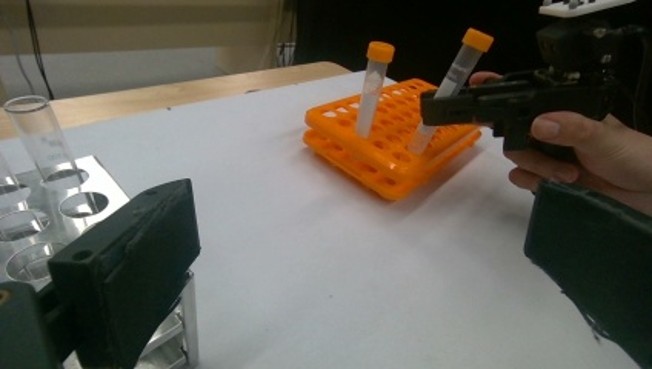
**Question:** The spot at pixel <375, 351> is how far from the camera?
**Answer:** The camera is 0.203 meters from the spot at pixel <375, 351>.

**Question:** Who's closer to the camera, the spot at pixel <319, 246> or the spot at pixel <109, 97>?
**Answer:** The spot at pixel <319, 246>, I think.

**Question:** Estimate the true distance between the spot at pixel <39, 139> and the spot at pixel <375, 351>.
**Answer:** Straight line: 0.206 meters.

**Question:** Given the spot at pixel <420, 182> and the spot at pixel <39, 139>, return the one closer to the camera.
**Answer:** I'd say the spot at pixel <39, 139>.

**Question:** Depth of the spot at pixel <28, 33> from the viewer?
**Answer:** Depth: 1.125 meters.

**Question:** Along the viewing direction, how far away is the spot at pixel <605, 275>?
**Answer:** I'd estimate 0.070 meters.

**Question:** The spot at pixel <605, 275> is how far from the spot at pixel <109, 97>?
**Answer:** 0.490 meters or so.

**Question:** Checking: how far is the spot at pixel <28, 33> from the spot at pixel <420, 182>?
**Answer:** Estimated: 1.450 meters.

